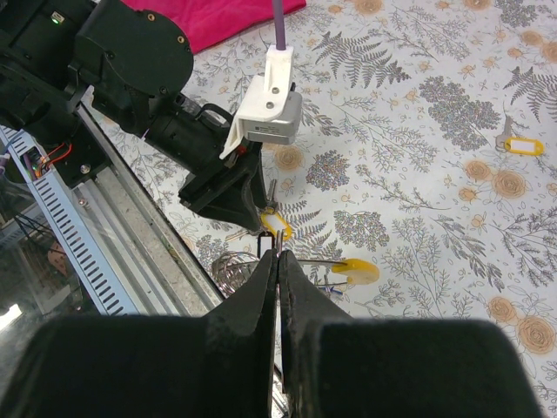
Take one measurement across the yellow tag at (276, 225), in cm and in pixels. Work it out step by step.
True size ≈ 4.9 cm
Endpoints: (263, 212), (289, 238)
Apparent size = √((289 - 263)² + (238 - 212)²) = 37 px
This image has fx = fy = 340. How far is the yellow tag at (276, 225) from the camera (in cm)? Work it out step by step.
Depth = focal length × true size / apparent size = 340 × 4.9 / 37 = 45.0 cm
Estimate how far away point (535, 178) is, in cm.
43.3
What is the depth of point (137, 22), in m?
0.220
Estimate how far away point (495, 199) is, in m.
0.428
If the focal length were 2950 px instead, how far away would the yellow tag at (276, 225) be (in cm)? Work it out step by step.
Depth = focal length × true size / apparent size = 2950 × 4.9 / 37 = 390.7 cm
